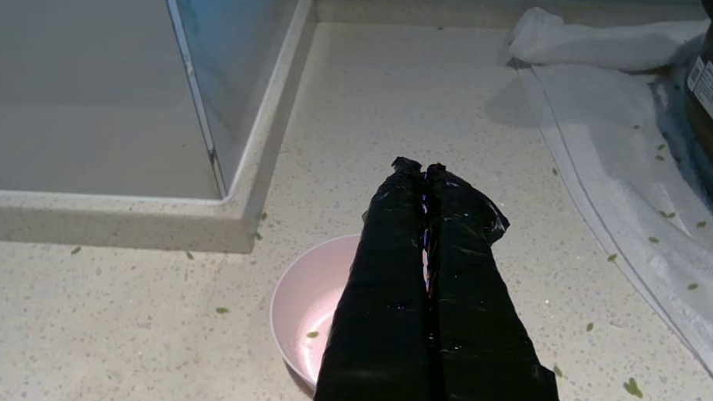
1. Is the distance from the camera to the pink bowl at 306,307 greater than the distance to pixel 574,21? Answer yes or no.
no
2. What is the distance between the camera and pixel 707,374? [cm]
32.5 cm
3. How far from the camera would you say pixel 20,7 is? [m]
0.291 m
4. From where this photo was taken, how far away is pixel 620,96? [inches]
21.6 in
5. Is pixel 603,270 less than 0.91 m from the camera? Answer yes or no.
yes
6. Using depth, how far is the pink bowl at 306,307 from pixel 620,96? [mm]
424 mm
